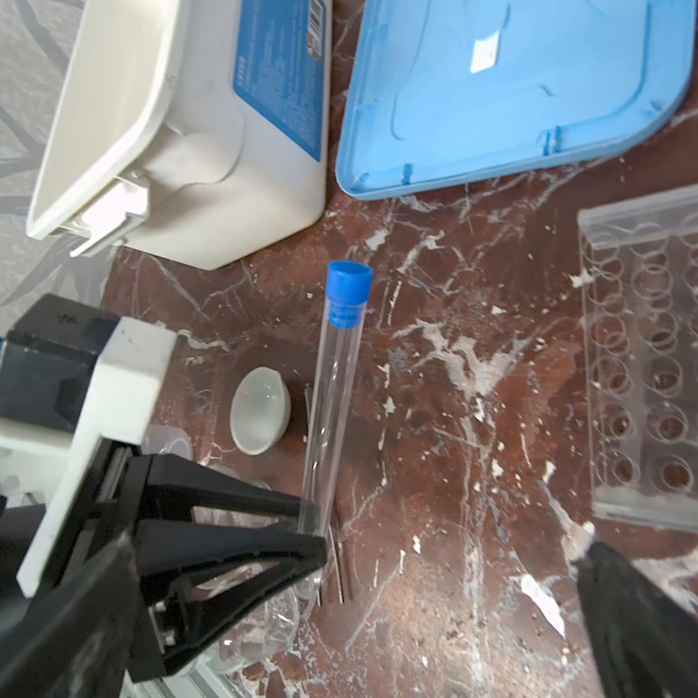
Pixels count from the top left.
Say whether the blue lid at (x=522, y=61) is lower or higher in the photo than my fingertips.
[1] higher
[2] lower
[1] higher
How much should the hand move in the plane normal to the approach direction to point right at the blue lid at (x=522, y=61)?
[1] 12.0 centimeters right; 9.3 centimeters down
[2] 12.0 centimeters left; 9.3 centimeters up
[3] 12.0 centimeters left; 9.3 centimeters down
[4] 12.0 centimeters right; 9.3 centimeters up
[4] 12.0 centimeters right; 9.3 centimeters up
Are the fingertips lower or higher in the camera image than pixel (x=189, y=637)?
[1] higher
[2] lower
[1] higher
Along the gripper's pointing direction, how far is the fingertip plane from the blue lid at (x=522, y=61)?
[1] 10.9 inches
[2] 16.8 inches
[1] 10.9 inches
